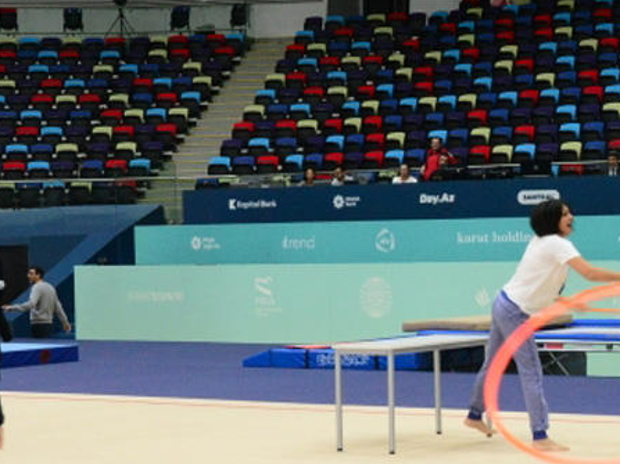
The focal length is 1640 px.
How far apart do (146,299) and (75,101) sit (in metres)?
10.2

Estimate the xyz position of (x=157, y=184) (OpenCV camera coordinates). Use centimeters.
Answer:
(-264, -82, 2926)

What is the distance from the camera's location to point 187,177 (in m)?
28.8

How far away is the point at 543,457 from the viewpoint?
11.7m

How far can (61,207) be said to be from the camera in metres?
29.9

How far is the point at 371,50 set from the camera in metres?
36.2

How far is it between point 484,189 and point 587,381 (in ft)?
21.0

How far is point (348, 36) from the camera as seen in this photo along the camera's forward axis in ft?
123

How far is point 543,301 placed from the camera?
11896mm

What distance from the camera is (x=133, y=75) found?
124 ft

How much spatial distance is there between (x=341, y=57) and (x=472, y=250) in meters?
13.8

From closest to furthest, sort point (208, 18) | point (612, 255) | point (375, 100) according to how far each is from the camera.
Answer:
point (612, 255)
point (375, 100)
point (208, 18)

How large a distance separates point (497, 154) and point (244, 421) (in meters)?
13.5

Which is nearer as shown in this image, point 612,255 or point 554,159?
point 612,255

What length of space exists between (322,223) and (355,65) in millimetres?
10698

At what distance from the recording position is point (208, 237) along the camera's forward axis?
26966 mm

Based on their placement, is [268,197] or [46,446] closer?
[46,446]

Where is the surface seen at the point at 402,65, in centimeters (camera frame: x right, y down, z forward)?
(196, -351, 3474)

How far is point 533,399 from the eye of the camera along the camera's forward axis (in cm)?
1203

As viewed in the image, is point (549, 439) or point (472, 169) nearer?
point (549, 439)

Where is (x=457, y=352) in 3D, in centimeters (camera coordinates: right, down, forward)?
(190, 156, 2118)

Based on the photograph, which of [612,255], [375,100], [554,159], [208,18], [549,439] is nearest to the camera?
[549,439]

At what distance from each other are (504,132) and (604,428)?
52.0ft
